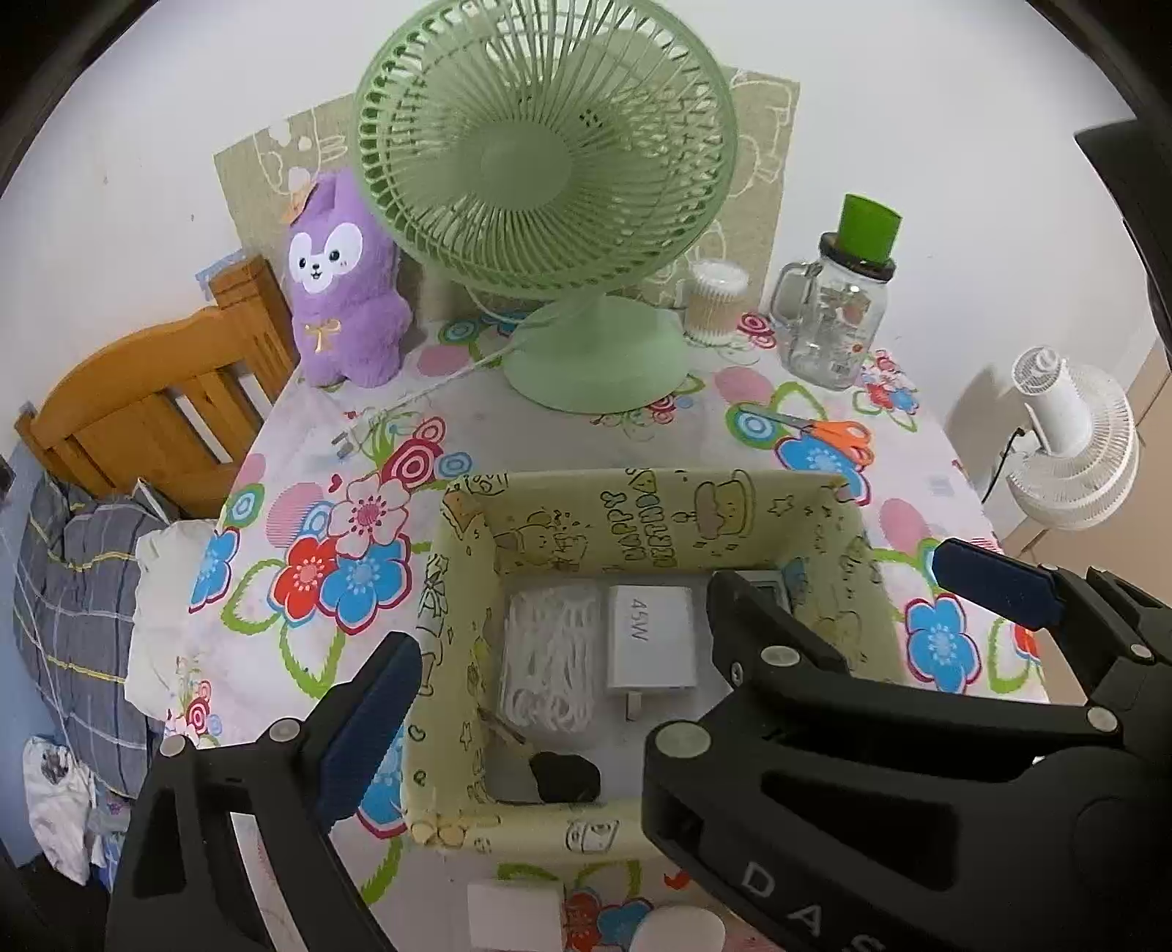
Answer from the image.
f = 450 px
If the photo is rotated 180 degrees, on which side of the white block @ <653, 633> does the purple plush toy appear, right or left?
Answer:
Right.
A helper must lay a rope straight from the camera to one object. Which requires the longest rope, the white block @ <653, 633> or the purple plush toy?
Answer:
The purple plush toy.
Which sits closer to the frame's right border: the purple plush toy or the white block @ <653, 633>?
Answer:
The white block.
If the camera may only move in a straight line, which of the white block @ <653, 633> or the purple plush toy is the shorter trip to bump?
Answer:
The white block.
